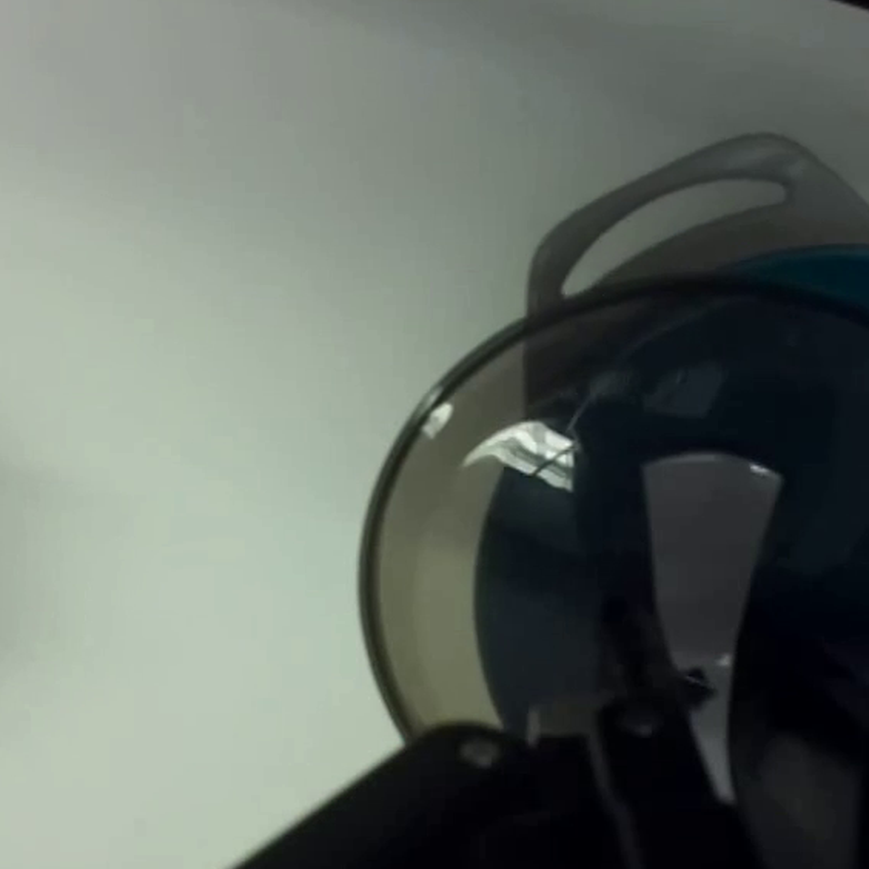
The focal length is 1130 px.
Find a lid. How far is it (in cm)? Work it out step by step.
Location: (707, 503)
Edge pixels: (727, 711), (728, 280)
Span in pixels = sqrt((728 - 727)**2 + (711 - 280)**2) = 431 px
Real span ~ 6.3 cm
Distance = focal length * real span / span in pixels = 1130 * 6.3 / 431 = 16.5 cm
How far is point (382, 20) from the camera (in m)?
0.243
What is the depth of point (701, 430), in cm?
16.7
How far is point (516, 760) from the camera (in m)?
0.120
